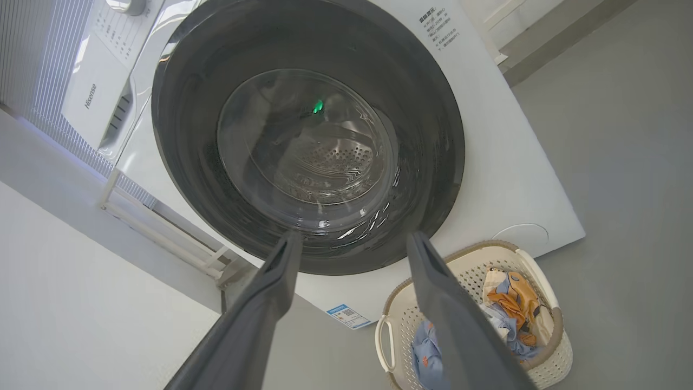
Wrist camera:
farthest of the pale wall @ [64, 282] and point [454, 318] - The pale wall @ [64, 282].
depth order point [122, 372] vs point [99, 83] - farther - Point [122, 372].
depth order point [116, 103] vs point [93, 355] - farther - Point [93, 355].
